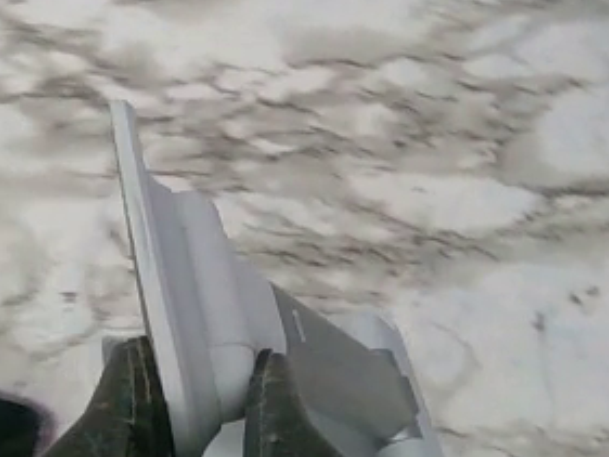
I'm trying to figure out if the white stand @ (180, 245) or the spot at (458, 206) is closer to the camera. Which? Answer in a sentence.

Comparing how far the white stand @ (180, 245) and the spot at (458, 206) are from the camera, the nearer is the white stand @ (180, 245).

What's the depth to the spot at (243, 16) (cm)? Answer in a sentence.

Measured from the camera, the spot at (243, 16) is 40.2 cm away.

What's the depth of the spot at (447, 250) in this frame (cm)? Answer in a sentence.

Measured from the camera, the spot at (447, 250) is 34.7 cm away.

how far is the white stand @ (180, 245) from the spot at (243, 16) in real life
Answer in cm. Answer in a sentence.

The spot at (243, 16) and the white stand @ (180, 245) sit about 28.4 cm from each other.

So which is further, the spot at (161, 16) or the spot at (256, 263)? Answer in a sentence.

Comparing the spot at (256, 263) and the spot at (161, 16), the more distant object is the spot at (161, 16).

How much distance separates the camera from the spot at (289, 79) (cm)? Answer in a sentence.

The spot at (289, 79) has a depth from the camera of 38.6 cm.

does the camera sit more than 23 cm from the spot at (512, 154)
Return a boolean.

True

